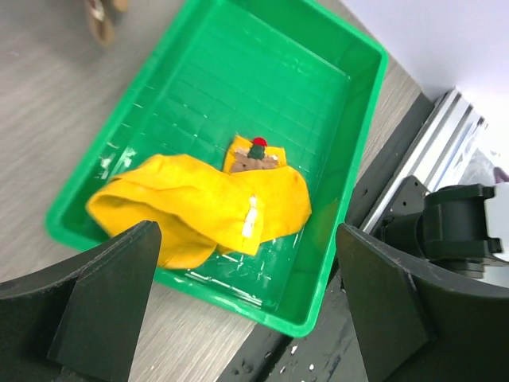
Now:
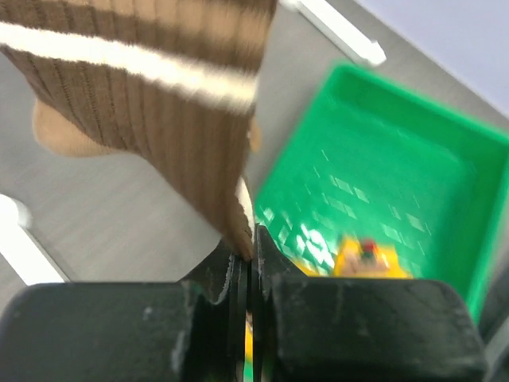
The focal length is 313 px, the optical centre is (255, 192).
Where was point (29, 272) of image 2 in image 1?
out of view
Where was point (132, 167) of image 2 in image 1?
out of view
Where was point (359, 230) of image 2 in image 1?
[249, 128]
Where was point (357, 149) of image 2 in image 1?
[246, 48]
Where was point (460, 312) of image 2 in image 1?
on the gripper
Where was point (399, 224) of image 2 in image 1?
[287, 124]
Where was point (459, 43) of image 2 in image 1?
out of view
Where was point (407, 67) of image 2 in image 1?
out of view
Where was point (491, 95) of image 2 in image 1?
[365, 16]
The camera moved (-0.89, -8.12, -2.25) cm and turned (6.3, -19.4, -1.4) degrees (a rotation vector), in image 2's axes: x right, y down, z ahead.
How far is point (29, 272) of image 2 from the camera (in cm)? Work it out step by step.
Same point in image 1: out of view, so can't triangulate
Depth by eye: about 33.8 cm
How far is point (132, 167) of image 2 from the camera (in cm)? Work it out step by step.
Same point in image 1: out of view, so can't triangulate
Depth by eye: about 40.5 cm
